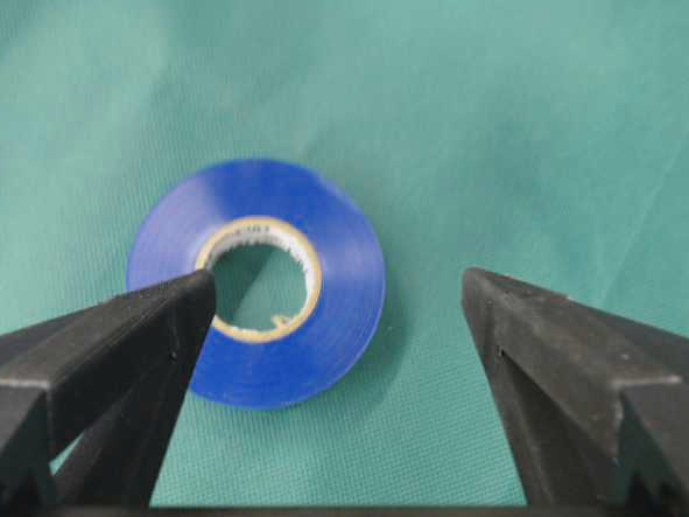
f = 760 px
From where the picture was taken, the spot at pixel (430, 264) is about 25 cm away.
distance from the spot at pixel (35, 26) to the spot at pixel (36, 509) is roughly 21 cm
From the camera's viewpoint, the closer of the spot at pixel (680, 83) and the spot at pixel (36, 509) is the spot at pixel (36, 509).
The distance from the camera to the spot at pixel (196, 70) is 26 cm.
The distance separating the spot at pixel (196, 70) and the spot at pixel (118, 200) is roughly 5 cm.
